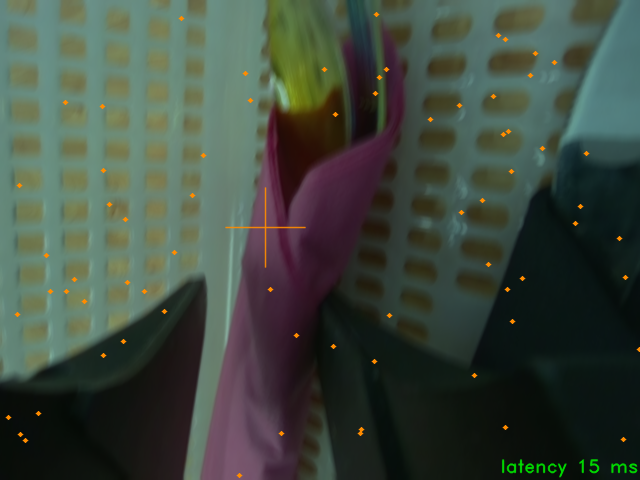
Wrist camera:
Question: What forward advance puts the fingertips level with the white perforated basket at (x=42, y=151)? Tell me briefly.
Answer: 2.7 centimeters forward.

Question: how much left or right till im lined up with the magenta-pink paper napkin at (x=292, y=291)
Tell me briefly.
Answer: Just about 0.9 centimeters right.

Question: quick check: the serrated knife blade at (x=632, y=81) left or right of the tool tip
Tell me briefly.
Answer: Confirmed: right.

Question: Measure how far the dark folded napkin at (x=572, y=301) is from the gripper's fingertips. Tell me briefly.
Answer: I estimate 8.9 centimeters.

